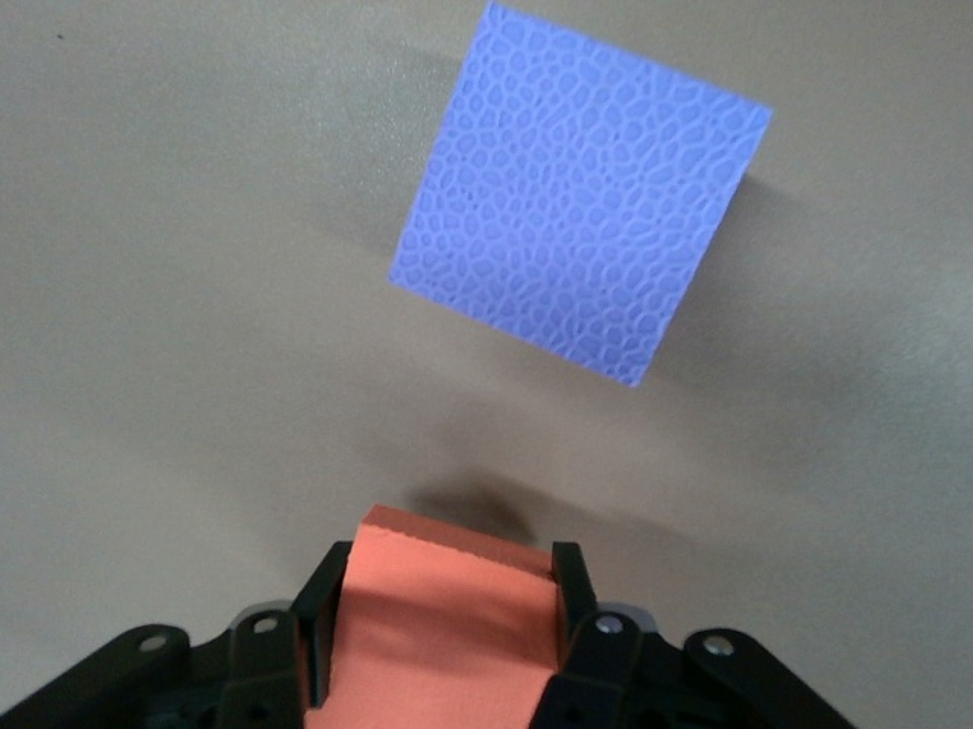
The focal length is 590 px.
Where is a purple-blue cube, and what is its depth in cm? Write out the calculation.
Pixel: (576, 251)
Opposite edges: (515, 335), (631, 53)
Apparent size = √((631 - 515)² + (335 - 53)²) = 305 px
Actual size ≈ 5.9 cm
Depth = focal length × actual size / apparent size = 590 × 5.9 / 305 = 11.4 cm
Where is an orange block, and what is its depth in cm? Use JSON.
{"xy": [441, 623], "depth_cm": 13.9}
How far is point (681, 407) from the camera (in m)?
0.181
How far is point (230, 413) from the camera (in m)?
0.210
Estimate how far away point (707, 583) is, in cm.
19.2
